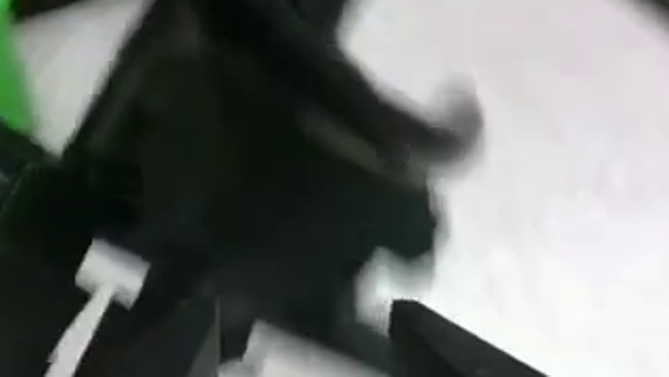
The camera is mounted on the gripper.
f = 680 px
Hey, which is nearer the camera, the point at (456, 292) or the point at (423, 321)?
point at (423, 321)

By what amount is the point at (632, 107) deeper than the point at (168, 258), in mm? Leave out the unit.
378

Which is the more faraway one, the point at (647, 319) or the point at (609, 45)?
point at (609, 45)

